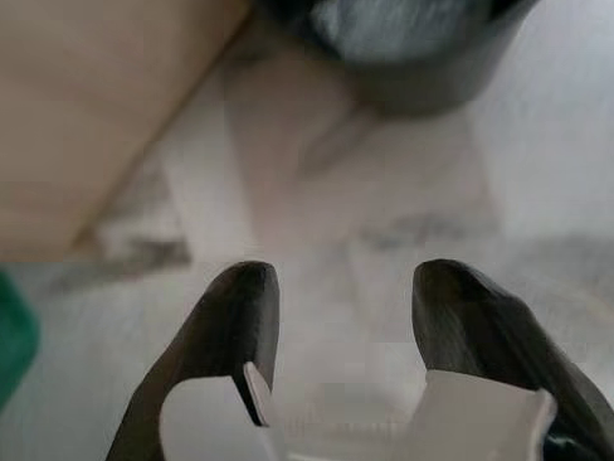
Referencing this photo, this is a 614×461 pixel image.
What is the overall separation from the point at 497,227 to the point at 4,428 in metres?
0.881

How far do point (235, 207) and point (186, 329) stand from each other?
72.1 cm

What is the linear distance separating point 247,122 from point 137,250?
274 millimetres

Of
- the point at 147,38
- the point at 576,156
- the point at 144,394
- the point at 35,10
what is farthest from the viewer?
the point at 576,156

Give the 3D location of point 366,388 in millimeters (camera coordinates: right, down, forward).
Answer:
(81, 213, 686)

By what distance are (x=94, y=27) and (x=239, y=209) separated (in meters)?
0.360

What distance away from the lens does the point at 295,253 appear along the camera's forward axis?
748 mm

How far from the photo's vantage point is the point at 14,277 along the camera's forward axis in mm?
908

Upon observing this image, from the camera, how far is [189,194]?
32.27 inches

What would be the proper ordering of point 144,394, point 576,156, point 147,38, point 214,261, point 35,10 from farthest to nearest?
point 214,261, point 576,156, point 147,38, point 35,10, point 144,394

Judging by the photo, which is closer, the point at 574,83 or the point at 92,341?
the point at 574,83

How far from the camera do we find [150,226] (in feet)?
2.740

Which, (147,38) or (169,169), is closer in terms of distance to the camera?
(147,38)

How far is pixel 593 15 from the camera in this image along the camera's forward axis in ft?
2.155

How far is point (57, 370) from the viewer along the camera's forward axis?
34.35 inches

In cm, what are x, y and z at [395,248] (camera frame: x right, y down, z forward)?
(12.2, 2.5, 70.4)

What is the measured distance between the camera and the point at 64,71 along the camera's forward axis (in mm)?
489

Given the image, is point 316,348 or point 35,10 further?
point 316,348

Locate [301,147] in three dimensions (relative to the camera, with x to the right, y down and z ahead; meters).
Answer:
(-0.008, -0.125, 0.779)

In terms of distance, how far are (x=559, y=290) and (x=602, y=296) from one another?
0.048m

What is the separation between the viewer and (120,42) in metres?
0.513

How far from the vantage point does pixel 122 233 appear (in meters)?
0.805

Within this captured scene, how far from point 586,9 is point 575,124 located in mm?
151
